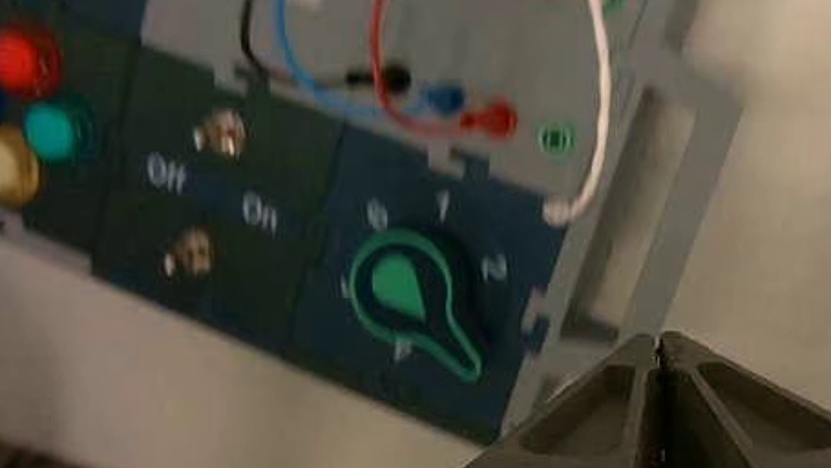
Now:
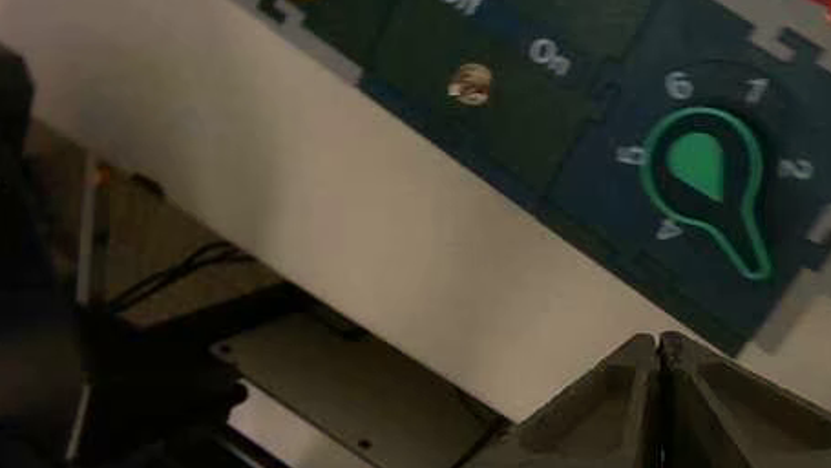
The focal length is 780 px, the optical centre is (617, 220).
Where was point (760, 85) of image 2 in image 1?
[445, 200]
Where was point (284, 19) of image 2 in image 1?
[3, 226]
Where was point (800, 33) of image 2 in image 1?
[465, 150]
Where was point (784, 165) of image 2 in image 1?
[485, 264]
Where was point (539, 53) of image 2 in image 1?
[250, 213]
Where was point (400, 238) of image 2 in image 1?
[194, 404]
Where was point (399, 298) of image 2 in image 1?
[206, 463]
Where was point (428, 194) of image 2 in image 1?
[211, 355]
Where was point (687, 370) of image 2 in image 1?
on the gripper
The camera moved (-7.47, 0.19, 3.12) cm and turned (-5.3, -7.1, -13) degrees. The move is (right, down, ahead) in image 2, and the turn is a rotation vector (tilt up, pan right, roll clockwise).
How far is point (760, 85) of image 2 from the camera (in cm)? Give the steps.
Match in image 1: (445, 200)
Lens distortion: small
With the camera's turn undone = (445, 200) rotated by (5.3, 7.1, 13) degrees = (559, 102)
Shift in x = 559 − 760 = -201 px
Pixels from centre = 559 − 617 = -58 px
Depth = (focal length × move right − pixels from centre × move ahead) / shift = (780 × (-7.47) − (-58) × 3.12) / (-201) = (-5826.6 − (-180.96)) / (-201) = -5645.64 / (-201) = 28.1 cm
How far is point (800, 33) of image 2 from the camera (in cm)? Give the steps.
Match in image 1: (465, 150)
Lens distortion: small
With the camera's turn undone = (465, 150) rotated by (5.3, 7.1, 13) degrees = (589, 57)
Shift in x = 589 − 800 = -211 px
Pixels from centre = 589 − 617 = -28 px
Depth = (focal length × move right − pixels from centre × move ahead) / shift = (780 × (-7.47) − (-28) × 3.12) / (-211) = (-5826.6 − (-87.36)) / (-211) = -5739.24 / (-211) = 27.2 cm
